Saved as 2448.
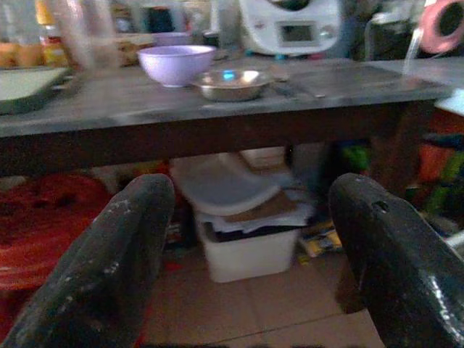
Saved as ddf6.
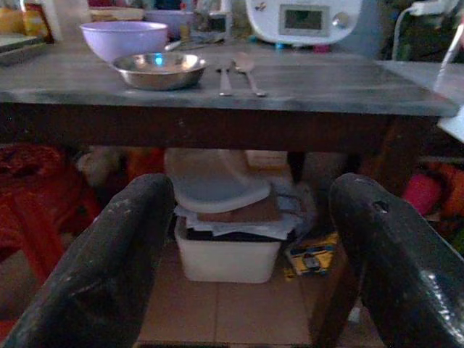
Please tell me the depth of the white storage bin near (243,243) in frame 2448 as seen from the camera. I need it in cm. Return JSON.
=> {"result_cm": 87.8}
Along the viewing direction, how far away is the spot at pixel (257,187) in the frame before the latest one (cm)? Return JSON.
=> {"result_cm": 96.5}
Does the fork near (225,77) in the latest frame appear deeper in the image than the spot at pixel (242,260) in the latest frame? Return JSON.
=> {"result": false}
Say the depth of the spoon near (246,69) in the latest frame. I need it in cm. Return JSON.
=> {"result_cm": 50.8}
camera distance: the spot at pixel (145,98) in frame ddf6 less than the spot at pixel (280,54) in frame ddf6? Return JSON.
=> {"result": true}
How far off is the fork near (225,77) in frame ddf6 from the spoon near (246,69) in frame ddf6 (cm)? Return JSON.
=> {"result_cm": 6.1}
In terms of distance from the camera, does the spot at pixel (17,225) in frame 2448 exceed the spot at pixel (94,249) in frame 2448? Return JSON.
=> {"result": true}
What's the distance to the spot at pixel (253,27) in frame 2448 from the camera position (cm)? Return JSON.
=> {"result_cm": 78.7}
